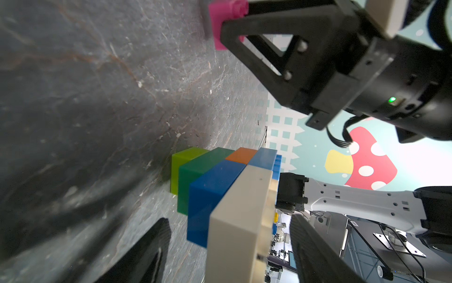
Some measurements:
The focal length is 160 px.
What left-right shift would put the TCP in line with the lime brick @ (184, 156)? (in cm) Left 3.5 centimeters
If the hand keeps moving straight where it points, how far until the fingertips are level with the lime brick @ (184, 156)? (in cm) Approximately 4.4 centimeters
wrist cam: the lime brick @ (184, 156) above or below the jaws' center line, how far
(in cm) Up 1.8 centimeters
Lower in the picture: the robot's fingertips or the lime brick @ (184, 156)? The robot's fingertips
